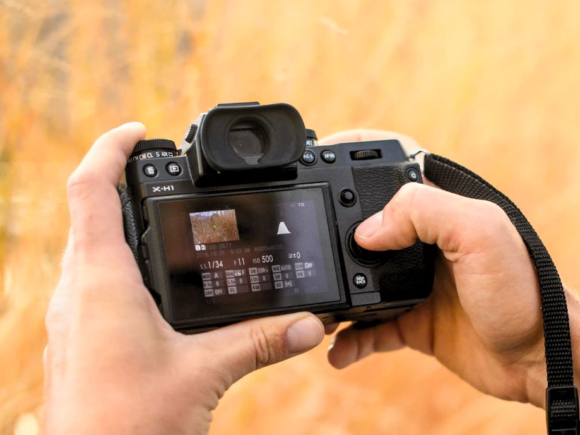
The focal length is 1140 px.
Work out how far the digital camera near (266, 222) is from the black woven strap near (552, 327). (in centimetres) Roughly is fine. 13 cm
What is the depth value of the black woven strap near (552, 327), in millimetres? 501 mm
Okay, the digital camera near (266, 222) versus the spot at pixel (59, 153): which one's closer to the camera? The digital camera near (266, 222)
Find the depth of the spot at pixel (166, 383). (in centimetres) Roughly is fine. 43 cm
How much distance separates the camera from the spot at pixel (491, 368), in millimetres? 553 mm
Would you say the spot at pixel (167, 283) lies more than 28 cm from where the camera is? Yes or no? Yes
